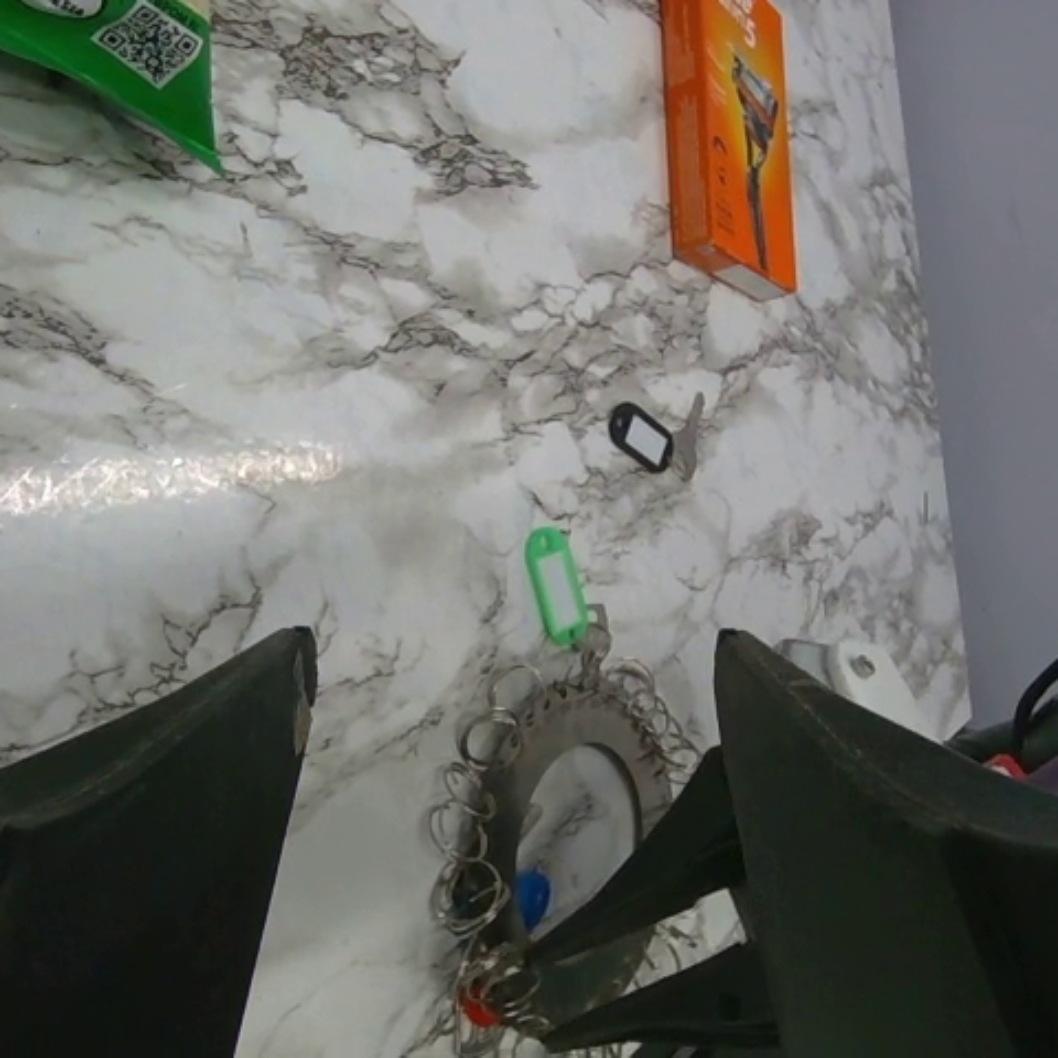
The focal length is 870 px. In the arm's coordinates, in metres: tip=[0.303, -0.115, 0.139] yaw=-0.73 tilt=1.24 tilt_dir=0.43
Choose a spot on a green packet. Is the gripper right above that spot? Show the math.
Green packet: at (133, 49)
Spot straight below the gripper: (168, 665)
Gap right in the image ≈ -0.038 m
Gap up in the image ≈ 0.142 m
Image right, in the arm's axes = (cos(yaw), sin(yaw)) = (cos(-0.73), sin(-0.73)) = (0.745, -0.667)
Image up, in the arm's axes = (-sin(yaw), cos(yaw)) = (0.667, 0.745)
Move = gap right × image right + gap up × image up = -0.038 × (0.745, -0.667) + 0.142 × (0.667, 0.745) = (0.066, 0.131) m
New position = tip + move = (0.303, -0.115) + (0.066, 0.131) = (0.369, 0.016) m
Distance to move = √(0.066² + 0.131²) = 0.147 m
Lined up (within 0.02 m)? 0.147 ≥ 0.02, so no
